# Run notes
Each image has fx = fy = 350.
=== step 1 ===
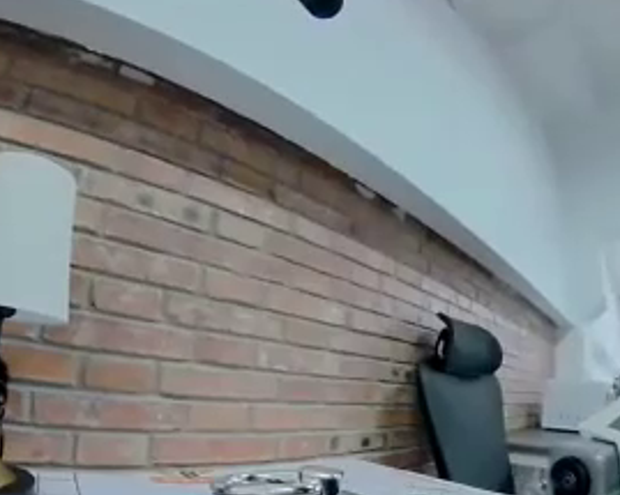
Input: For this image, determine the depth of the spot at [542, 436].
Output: The photo places the spot at [542, 436] at a depth of 1125 mm.
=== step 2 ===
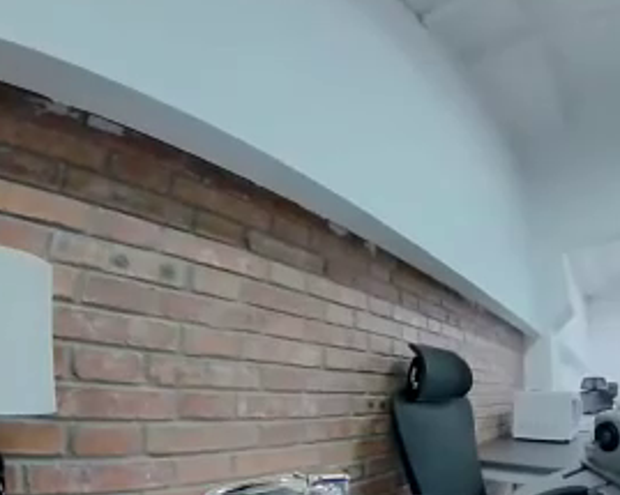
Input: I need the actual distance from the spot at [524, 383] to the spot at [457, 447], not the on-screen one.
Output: The actual distance between the spot at [524, 383] and the spot at [457, 447] is close to 1504 mm.
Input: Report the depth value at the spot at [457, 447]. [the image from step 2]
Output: From the lens, the spot at [457, 447] is about 886 mm away.
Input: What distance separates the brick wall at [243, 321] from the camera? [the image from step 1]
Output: The brick wall at [243, 321] lies at roughly 626 mm from the camera.
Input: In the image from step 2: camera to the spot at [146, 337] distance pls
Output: The spot at [146, 337] sits 539 mm from the camera.
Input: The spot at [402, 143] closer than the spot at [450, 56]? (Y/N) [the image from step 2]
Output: Y
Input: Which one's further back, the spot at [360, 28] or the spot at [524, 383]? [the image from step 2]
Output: Depth comparison of the spot at [360, 28] and the spot at [524, 383]: the farther is the spot at [524, 383].
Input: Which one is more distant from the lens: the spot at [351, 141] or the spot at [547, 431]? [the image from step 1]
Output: Comparing the spot at [547, 431] and the spot at [351, 141], the more distant object is the spot at [547, 431].
